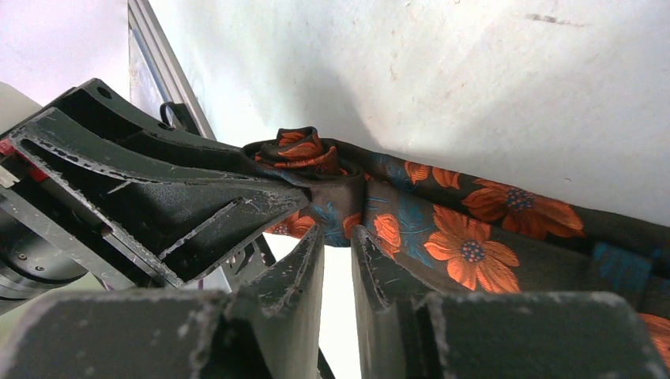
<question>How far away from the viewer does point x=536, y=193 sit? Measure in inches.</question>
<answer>4.8 in.</answer>
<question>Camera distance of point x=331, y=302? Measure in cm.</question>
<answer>25.1 cm.</answer>
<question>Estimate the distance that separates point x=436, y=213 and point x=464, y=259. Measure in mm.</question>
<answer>21 mm.</answer>
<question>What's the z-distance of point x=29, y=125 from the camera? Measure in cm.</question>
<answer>12.5 cm.</answer>
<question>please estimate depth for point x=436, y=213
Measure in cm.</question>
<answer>14.3 cm.</answer>
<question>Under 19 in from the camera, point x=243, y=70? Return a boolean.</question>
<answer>True</answer>
